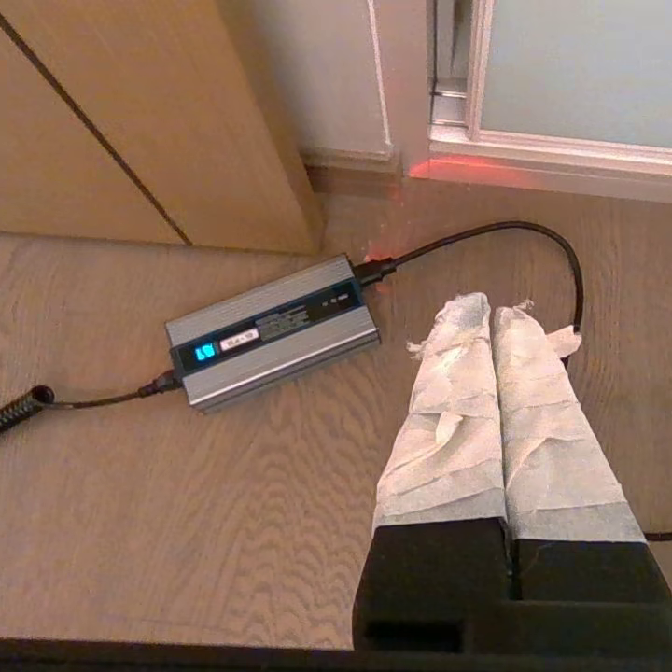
What's the real length of the grey charger box, longest dimension? In m, please. 0.228 meters.
teleop here, will the grey charger box fit between the pads at 0.2 meters open? Answer yes or no. Yes.
Give the depth of the grey charger box relative to the camera. In m, please. 0.704 meters.
